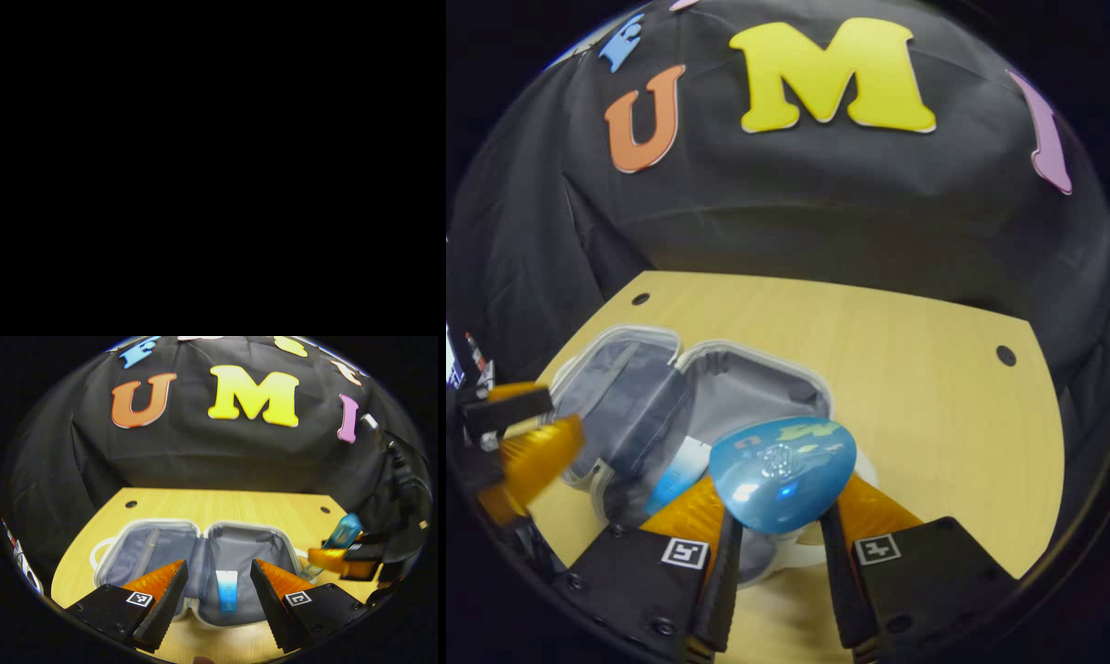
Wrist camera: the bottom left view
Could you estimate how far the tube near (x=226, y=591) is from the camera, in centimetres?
Around 23.1 centimetres
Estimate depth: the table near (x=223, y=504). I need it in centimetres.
Around 52.7 centimetres
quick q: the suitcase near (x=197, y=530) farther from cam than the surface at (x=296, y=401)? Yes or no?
No
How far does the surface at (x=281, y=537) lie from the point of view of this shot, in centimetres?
Around 32.5 centimetres
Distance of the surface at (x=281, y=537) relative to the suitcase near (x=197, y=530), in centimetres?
Around 20.6 centimetres
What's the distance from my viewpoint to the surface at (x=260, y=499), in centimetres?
Around 56.8 centimetres
